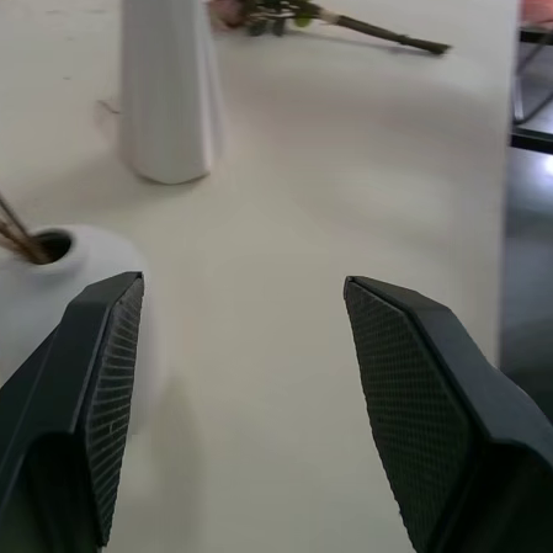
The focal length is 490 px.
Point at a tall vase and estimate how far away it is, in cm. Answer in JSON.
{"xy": [170, 96], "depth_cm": 29.7}
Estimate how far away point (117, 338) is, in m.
0.078
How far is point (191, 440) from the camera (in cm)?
21.2
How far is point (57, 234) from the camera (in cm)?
15.5
